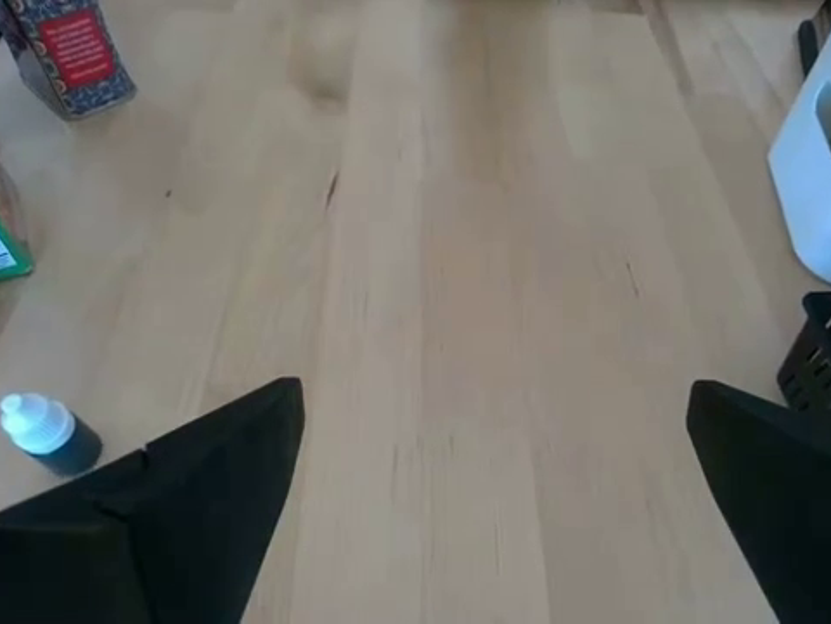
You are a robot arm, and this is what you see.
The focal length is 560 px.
Determine the left-right offset of the tiny white-capped bottle at x=49, y=434 from the fingertips.
Answer: 15.0 centimetres left
Give the along-axis distance from the fingertip plane to the tiny white-capped bottle at x=49, y=434.
Answer: roughly 7.1 centimetres
